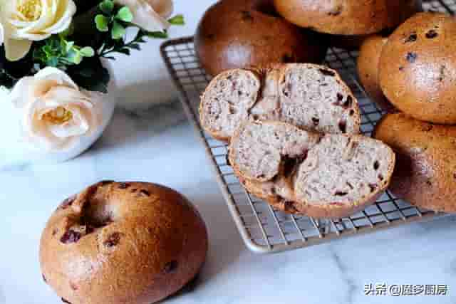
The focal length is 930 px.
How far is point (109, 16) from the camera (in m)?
0.631
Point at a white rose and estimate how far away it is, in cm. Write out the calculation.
Location: (55, 109)
Edge pixels: (13, 88), (96, 129)
Apparent span = √((96 - 13)² + (129 - 88)²) = 93 px
Real span ≈ 6.4 cm
Depth = focal length · real span / apparent span = 930 · 6.4 / 93 = 64.0 cm
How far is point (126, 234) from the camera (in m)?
0.581
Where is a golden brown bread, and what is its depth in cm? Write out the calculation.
Location: (310, 168)
Edge pixels: (230, 155), (388, 181)
Apparent span = √((388 - 230)² + (181 - 155)²) = 160 px
Real span ≈ 10.5 cm
Depth = focal length · real span / apparent span = 930 · 10.5 / 160 = 61.0 cm
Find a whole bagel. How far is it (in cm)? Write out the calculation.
Location: (372, 70)
Edge pixels: (368, 37), (380, 107)
Apparent span = √((380 - 368)² + (107 - 37)²) = 71 px
Real span ≈ 5.3 cm
Depth = focal length · real span / apparent span = 930 · 5.3 / 71 = 69.4 cm
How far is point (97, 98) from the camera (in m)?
0.684
